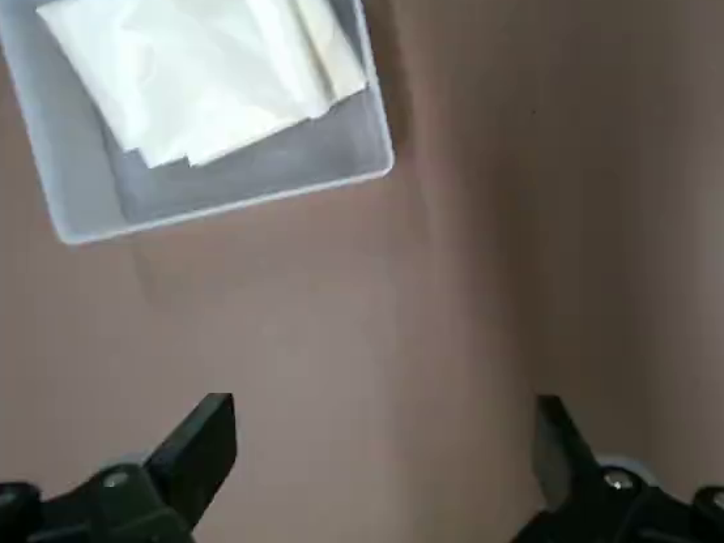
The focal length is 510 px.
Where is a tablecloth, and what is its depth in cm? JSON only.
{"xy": [205, 42], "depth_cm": 48.3}
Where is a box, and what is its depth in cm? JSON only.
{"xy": [218, 192], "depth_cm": 57.2}
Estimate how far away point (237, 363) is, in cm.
58.5
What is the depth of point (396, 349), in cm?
58.9
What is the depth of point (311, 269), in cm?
57.9
